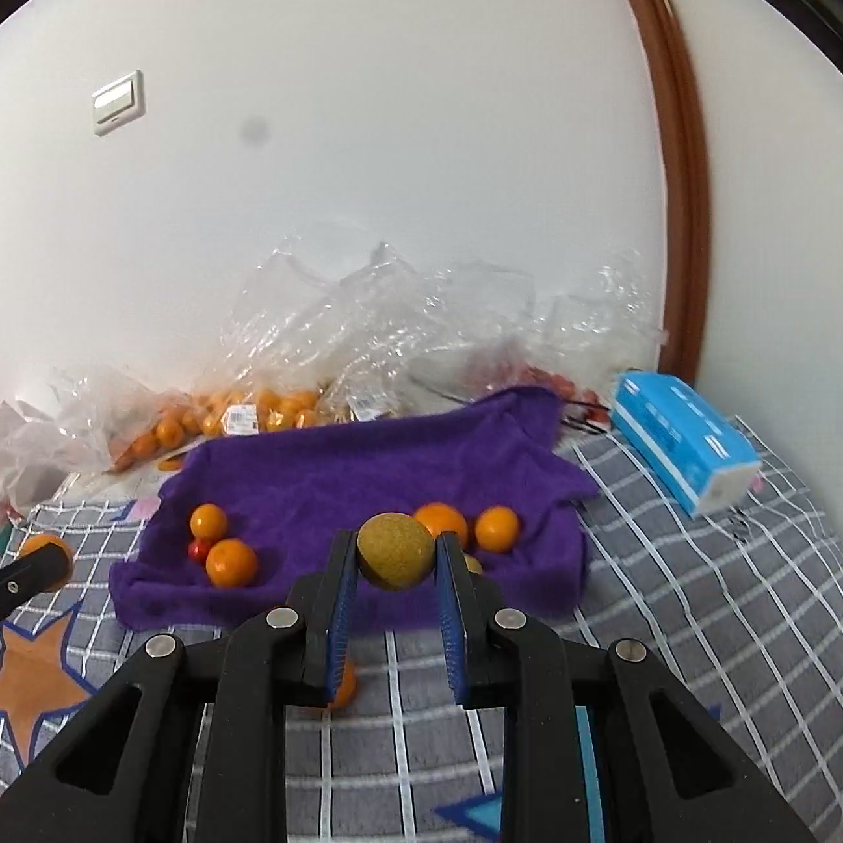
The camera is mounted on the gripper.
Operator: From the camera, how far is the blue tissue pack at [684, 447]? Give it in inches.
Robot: It's roughly 10.8 in from the lens.
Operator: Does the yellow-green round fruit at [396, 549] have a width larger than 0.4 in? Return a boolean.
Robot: true
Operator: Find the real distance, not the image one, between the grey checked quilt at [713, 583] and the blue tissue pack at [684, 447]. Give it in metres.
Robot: About 0.118 m, straight-line.
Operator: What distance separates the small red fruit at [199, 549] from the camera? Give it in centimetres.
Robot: Somewhere near 29.2 cm.
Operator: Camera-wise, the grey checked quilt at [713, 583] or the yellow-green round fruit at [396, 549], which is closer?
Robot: The yellow-green round fruit, it seems.
